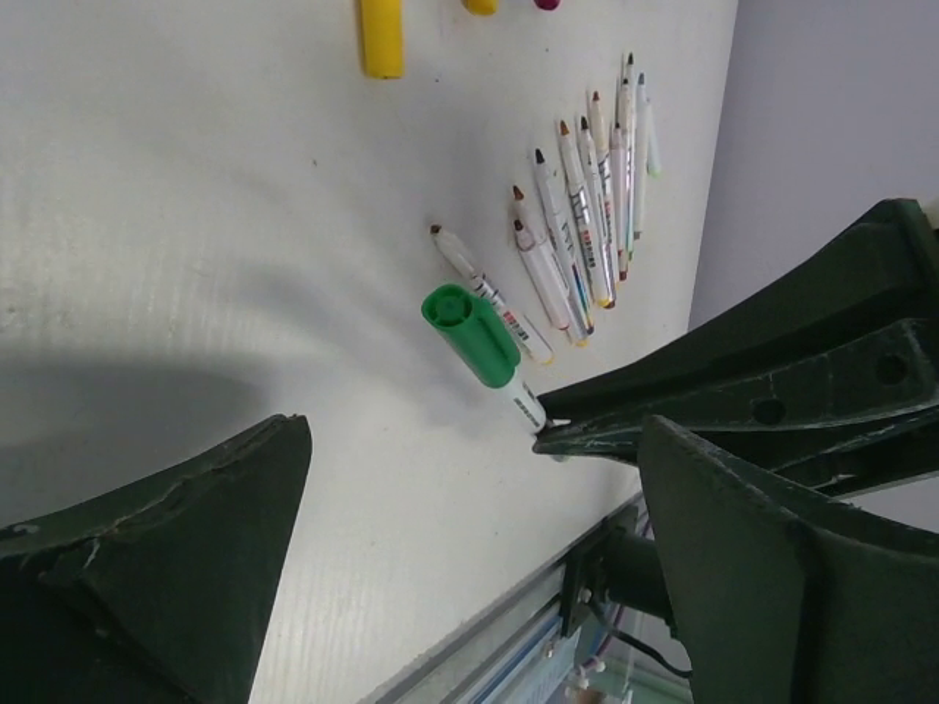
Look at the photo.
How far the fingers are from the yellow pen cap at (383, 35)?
4.5 inches
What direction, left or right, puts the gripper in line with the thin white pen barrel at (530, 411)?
right
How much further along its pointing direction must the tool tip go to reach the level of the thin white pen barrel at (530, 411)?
1.0 inches
